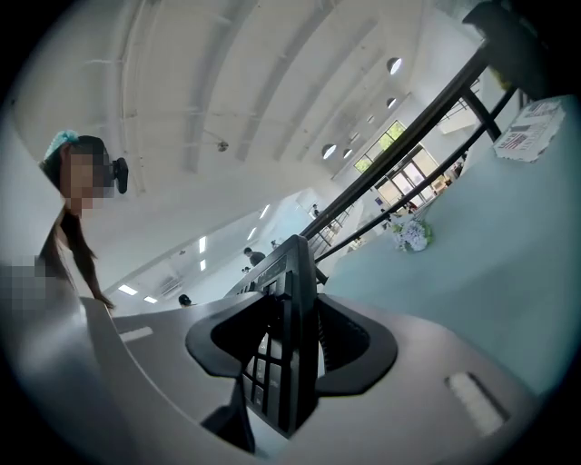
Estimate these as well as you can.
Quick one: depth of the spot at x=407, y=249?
I'd estimate 33.1 centimetres.
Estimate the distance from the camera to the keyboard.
The depth is 10.5 centimetres.
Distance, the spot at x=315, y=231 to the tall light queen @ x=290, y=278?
I don't see any tall light queen in this image.
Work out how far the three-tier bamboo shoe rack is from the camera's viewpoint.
I can't find the three-tier bamboo shoe rack in this picture.
